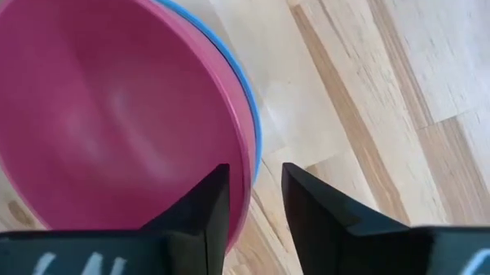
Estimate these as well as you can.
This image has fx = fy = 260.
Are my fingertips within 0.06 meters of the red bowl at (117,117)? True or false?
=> False
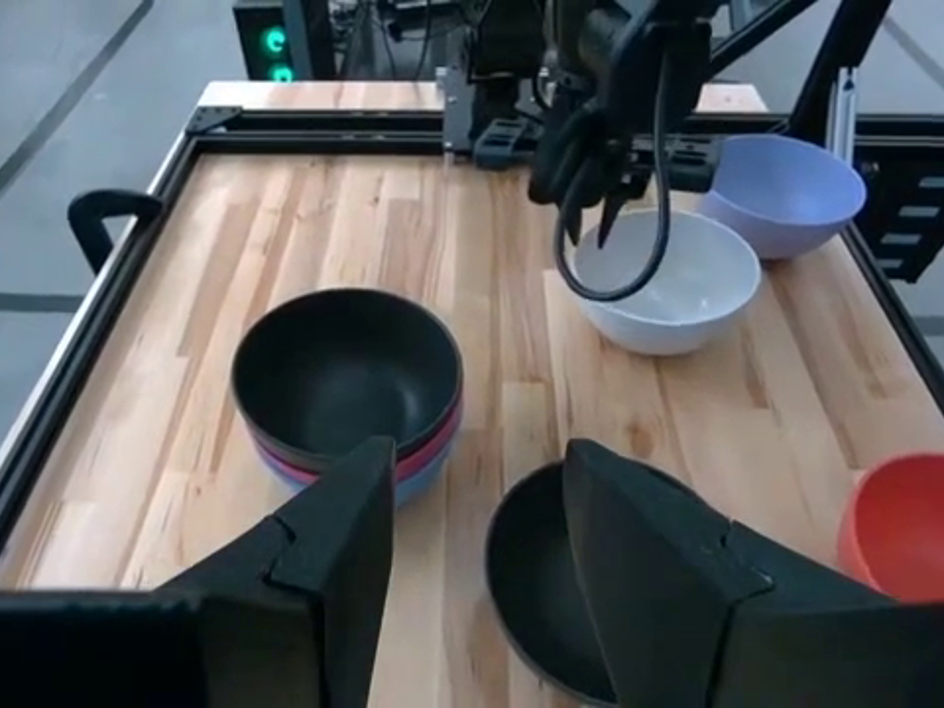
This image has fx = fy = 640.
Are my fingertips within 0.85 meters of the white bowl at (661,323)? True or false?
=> True
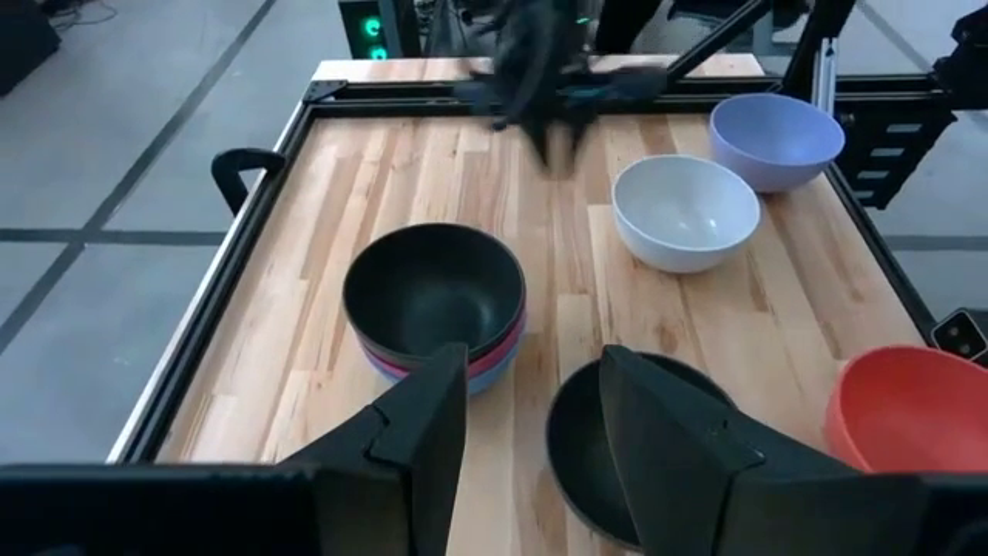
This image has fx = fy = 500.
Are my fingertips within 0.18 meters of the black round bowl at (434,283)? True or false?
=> False
